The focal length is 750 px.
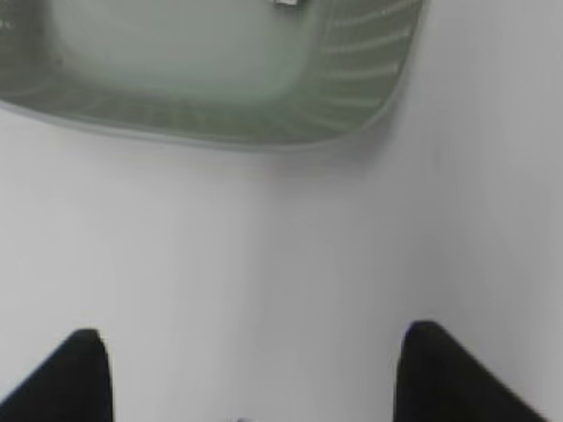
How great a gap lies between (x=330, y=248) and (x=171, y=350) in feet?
0.26

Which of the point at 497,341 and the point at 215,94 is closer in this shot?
the point at 215,94

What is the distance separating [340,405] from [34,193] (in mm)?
159

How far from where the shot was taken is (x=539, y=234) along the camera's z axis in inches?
13.41

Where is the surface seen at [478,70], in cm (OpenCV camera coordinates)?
(8.4, -6.0, 32.7)

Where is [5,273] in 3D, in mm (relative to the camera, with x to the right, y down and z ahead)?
(-111, 25, 302)

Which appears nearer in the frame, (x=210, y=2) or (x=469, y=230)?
(x=210, y=2)

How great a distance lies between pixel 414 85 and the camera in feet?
1.06

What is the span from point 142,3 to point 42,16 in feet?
0.13

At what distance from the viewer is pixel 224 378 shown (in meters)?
0.32

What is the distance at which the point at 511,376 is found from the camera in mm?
346

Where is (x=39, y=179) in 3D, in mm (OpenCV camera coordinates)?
(-96, -13, 300)

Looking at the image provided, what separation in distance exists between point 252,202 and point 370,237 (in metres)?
0.05

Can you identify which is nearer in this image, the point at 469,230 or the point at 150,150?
the point at 150,150

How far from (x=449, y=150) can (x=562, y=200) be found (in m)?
0.06

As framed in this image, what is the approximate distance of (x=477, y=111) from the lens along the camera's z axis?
329mm

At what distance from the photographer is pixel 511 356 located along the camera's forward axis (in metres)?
0.34

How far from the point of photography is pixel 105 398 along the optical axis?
4.40 inches

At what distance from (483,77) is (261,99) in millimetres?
97

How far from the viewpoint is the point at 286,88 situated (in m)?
0.31

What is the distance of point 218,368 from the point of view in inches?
12.66
